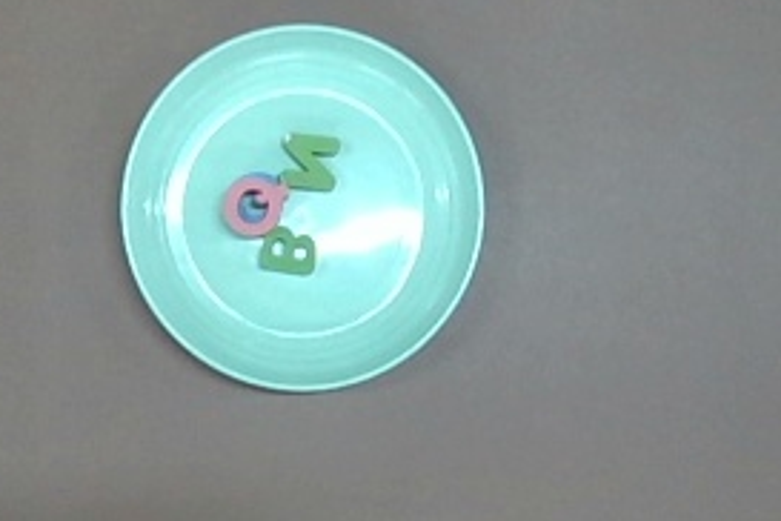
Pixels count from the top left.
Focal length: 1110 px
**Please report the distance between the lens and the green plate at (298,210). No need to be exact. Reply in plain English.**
From the viewpoint of this photo, the green plate at (298,210) is 0.62m away.

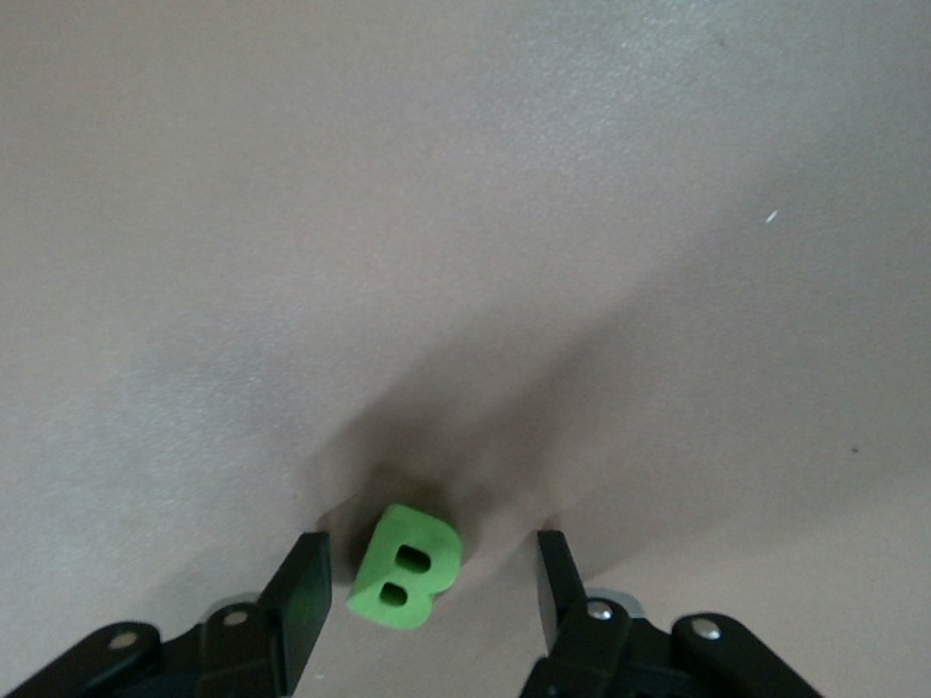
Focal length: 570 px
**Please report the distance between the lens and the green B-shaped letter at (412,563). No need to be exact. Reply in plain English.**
From the viewpoint of this photo, the green B-shaped letter at (412,563) is 0.15m away.

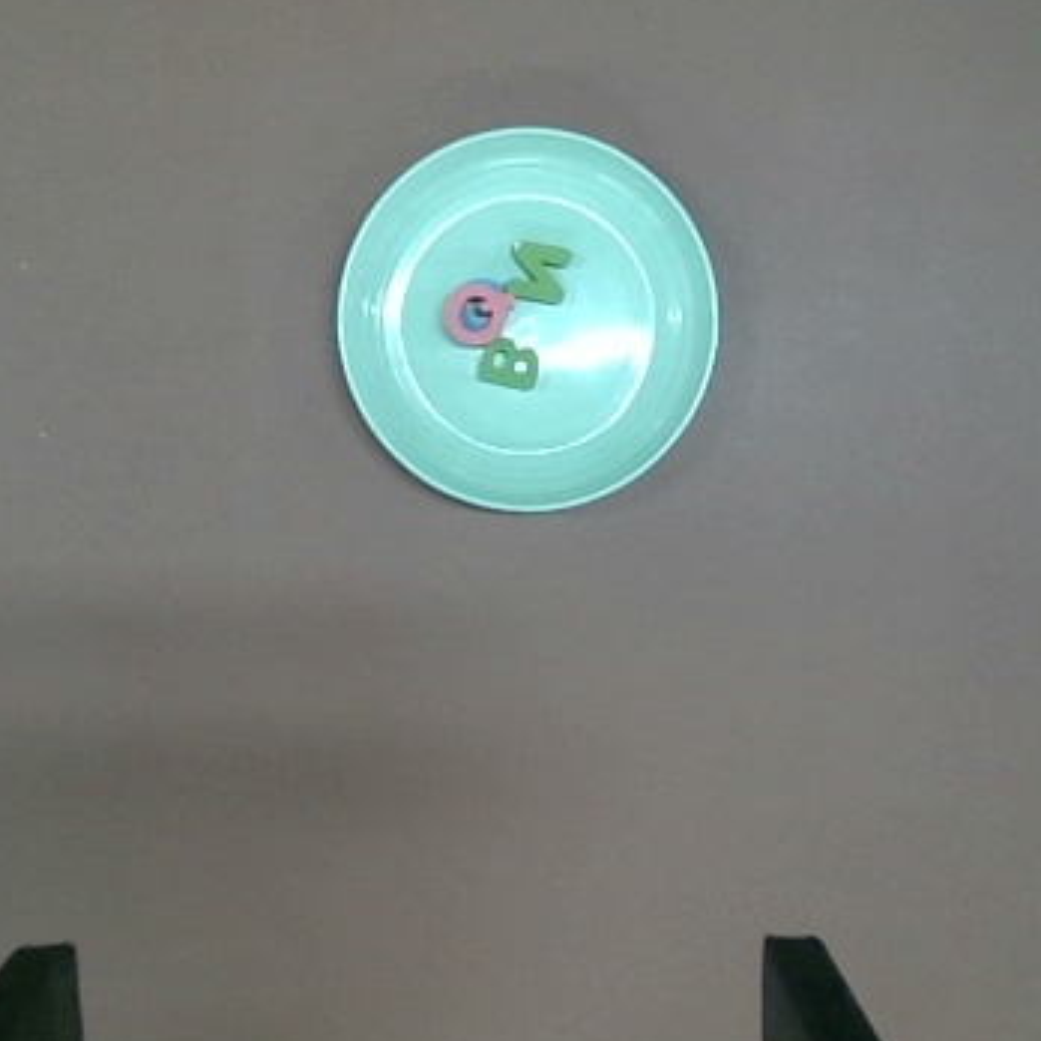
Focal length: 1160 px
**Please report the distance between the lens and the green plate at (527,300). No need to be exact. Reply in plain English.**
From the viewpoint of this photo, the green plate at (527,300) is 0.62m away.

